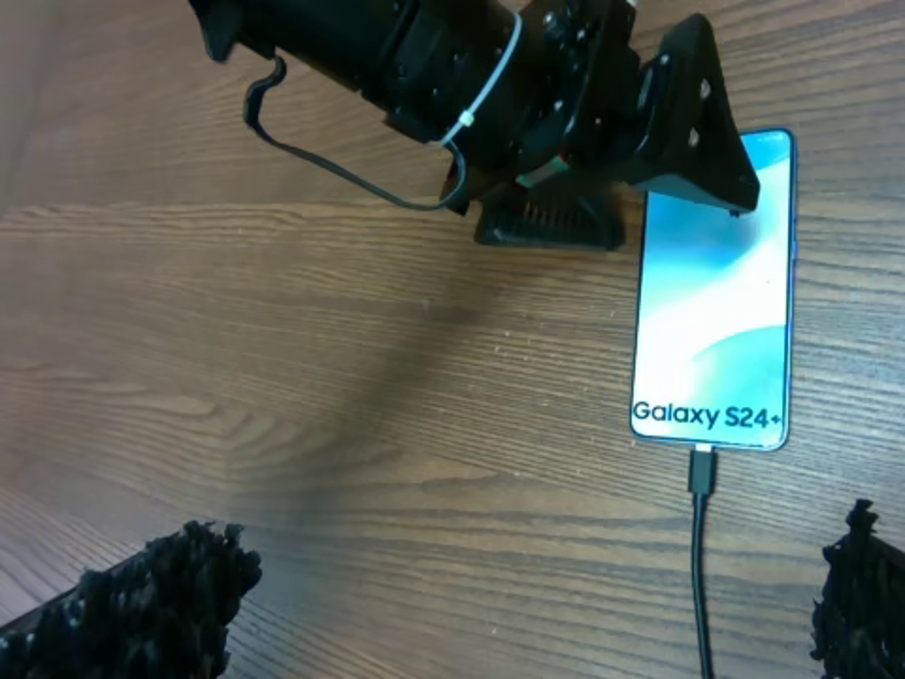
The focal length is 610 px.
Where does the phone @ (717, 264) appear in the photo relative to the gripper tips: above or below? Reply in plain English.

In the photo, the phone @ (717, 264) is above the gripper tips.

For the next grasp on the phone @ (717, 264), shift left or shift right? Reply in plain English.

To bring the tool in line with the phone @ (717, 264), nudge it right.

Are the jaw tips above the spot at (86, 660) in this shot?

Yes.

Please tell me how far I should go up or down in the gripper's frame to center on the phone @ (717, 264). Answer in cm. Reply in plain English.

The up/down offset of the phone @ (717, 264) from the tool axis, in the gripper's own frame, is 2.3 centimetres down.

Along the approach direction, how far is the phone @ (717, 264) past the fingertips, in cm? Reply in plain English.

The approach depth from the fingertips to the phone @ (717, 264) is about 22.0 centimetres.

